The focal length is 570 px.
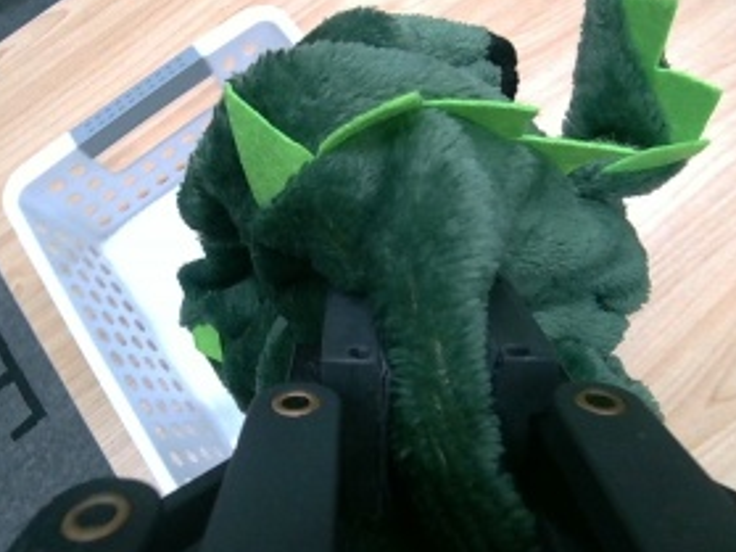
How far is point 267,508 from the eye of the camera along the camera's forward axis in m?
0.05

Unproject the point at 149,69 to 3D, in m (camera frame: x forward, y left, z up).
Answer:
(0.386, 0.149, 0.140)

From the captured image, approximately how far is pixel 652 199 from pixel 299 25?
0.814 ft

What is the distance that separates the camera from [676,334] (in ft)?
1.01

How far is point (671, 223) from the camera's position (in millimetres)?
324

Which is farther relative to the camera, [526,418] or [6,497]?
[6,497]

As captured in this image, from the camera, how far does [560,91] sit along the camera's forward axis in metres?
0.35

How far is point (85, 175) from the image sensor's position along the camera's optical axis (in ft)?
1.00

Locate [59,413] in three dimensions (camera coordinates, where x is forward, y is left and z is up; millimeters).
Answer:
(945, 519, -231)

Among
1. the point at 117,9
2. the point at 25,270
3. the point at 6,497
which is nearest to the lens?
the point at 25,270

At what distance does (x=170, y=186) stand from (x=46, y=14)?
0.18m

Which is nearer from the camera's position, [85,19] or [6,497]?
[85,19]

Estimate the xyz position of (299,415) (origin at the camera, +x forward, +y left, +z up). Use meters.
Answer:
(0.068, 0.008, -0.017)

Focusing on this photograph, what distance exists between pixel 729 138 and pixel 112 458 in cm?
39.9

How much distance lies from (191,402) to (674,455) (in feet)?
0.93

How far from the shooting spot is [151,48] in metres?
0.39

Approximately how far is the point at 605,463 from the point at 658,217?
0.30 metres

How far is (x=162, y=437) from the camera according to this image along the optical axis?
0.843 ft

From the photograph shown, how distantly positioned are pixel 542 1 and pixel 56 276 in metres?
0.33

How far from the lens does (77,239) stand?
0.33 meters

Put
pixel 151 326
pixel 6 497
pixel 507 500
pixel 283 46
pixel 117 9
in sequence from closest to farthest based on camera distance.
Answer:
pixel 507 500, pixel 283 46, pixel 151 326, pixel 117 9, pixel 6 497

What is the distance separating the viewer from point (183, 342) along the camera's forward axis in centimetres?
33.1

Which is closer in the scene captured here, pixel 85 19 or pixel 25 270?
pixel 25 270
